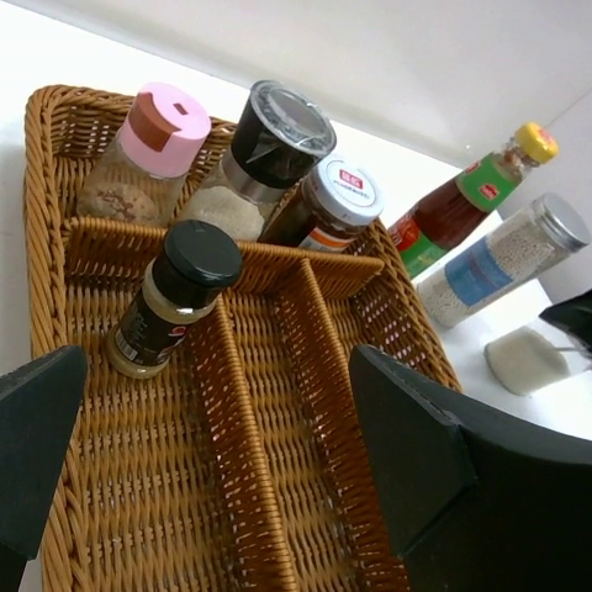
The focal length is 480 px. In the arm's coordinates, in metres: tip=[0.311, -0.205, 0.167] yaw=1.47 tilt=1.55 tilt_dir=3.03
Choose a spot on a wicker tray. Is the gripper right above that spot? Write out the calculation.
Wicker tray: pixel (216, 474)
Going straight down, the gripper lands at: (87, 486)
Error right in the picture ≈ 0.072 m
Error up in the picture ≈ 0.016 m
Picture right, in the arm's axes = (cos(yaw), sin(yaw)) = (cos(1.47), sin(1.47)) = (0.101, 0.995)
Picture up, in the arm's axes = (-sin(yaw), cos(yaw)) = (-0.995, 0.101)
Move = error right × picture right + error up × picture up = 0.072 × (0.101, 0.995) + 0.016 × (-0.995, 0.101) = (-0.009, 0.073) m
New position = tip + move = (0.311, -0.205) + (-0.009, 0.073) = (0.302, -0.132) m
Length of the move = √((-0.009)² + 0.073²) = 0.074 m
Lined up (within 0.02 m)? 0.074 ≥ 0.02, so no
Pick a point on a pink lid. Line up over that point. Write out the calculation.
Pink lid: pixel (163, 132)
Going straight down, the gripper lands at: (87, 486)
Error right in the picture ≈ -0.018 m (measured in the arm's xy plane; from this camera angle, the point appears right of the landing spot)
Error up in the picture ≈ 0.159 m
Picture right, in the arm's axes = (cos(yaw), sin(yaw)) = (cos(1.47), sin(1.47)) = (0.101, 0.995)
Picture up, in the arm's axes = (-sin(yaw), cos(yaw)) = (-0.995, 0.101)
Move = error right × picture right + error up × picture up = -0.018 × (0.101, 0.995) + 0.159 × (-0.995, 0.101) = (-0.160, -0.002) m
New position = tip + move = (0.311, -0.205) + (-0.160, -0.002) = (0.151, -0.207) m
Length of the move = √((-0.160)² + (-0.002)²) = 0.160 m
Lined up already (within 0.02 m)? 0.160 ≥ 0.02, so no
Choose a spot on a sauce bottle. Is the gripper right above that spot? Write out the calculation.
Sauce bottle: pixel (445, 216)
Going straight down, the gripper lands at: (87, 486)
Error right in the picture ≈ 0.230 m
Error up in the picture ≈ 0.225 m
Picture right, in the arm's axes = (cos(yaw), sin(yaw)) = (cos(1.47), sin(1.47)) = (0.101, 0.995)
Picture up, in the arm's axes = (-sin(yaw), cos(yaw)) = (-0.995, 0.101)
Move = error right × picture right + error up × picture up = 0.230 × (0.101, 0.995) + 0.225 × (-0.995, 0.101) = (-0.201, 0.252) m
New position = tip + move = (0.311, -0.205) + (-0.201, 0.252) = (0.110, 0.047) m
Length of the move = √((-0.201)² + 0.252²) = 0.322 m
Lined up (within 0.02 m)? 0.322 ≥ 0.02, so no
